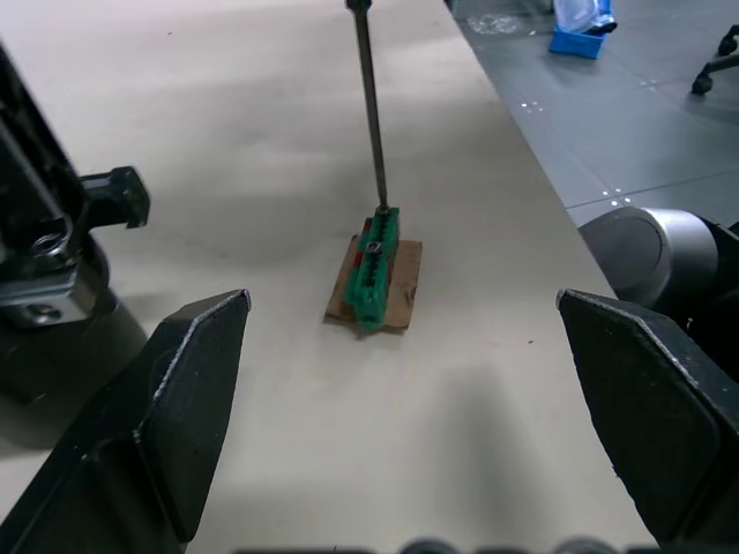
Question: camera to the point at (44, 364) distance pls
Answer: 3.9 in.

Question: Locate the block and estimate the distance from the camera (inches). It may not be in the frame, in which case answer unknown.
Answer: (372, 269), 5.7 in

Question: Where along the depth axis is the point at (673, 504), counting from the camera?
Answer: 2.5 in.

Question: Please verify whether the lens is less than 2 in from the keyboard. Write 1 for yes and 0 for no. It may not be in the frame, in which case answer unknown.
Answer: unknown

